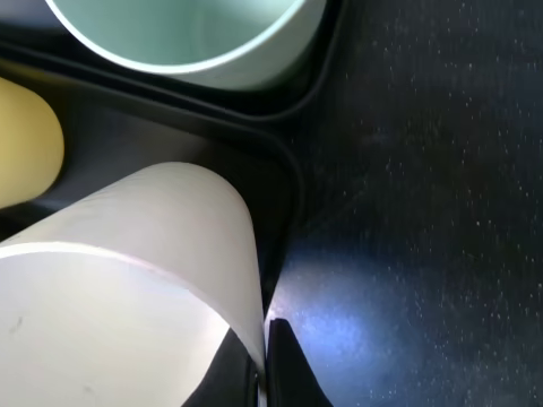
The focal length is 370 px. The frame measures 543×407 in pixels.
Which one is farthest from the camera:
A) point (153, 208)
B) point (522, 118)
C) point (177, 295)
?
point (522, 118)

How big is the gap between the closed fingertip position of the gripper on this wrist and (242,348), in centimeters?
1.9

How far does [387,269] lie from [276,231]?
5.2 centimetres

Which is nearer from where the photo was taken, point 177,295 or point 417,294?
point 177,295

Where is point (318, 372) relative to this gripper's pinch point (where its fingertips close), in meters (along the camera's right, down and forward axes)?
(0.025, 0.043, 0.075)

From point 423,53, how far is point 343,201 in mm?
69

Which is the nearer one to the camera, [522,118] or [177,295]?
[177,295]

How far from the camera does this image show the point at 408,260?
163 millimetres

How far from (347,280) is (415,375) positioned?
0.052 m

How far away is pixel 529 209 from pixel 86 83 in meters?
0.205

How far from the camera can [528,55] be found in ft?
0.490

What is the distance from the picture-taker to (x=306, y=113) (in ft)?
0.535

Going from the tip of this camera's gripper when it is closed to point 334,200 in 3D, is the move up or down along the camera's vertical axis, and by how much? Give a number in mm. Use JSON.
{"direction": "up", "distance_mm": 37}

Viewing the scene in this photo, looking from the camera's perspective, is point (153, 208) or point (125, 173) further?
point (125, 173)

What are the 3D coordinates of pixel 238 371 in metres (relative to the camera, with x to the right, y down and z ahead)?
(-0.006, 0.032, 0.070)

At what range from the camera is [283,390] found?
0.210ft

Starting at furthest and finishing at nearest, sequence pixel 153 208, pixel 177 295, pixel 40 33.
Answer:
pixel 40 33 > pixel 177 295 > pixel 153 208

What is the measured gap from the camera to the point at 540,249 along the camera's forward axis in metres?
0.155

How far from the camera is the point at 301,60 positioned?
150 millimetres

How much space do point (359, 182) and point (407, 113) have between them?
3.5cm

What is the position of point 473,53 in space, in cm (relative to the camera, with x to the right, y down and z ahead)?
(8.1, -6.0, 15.2)

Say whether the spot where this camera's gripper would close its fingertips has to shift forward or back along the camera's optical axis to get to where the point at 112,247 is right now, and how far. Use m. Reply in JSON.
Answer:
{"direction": "back", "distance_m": 0.032}

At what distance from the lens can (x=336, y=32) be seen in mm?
158

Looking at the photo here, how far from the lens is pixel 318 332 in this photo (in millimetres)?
171

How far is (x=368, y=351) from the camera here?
168 millimetres

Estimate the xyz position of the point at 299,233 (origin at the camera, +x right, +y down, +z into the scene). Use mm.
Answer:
(12, 14, 168)
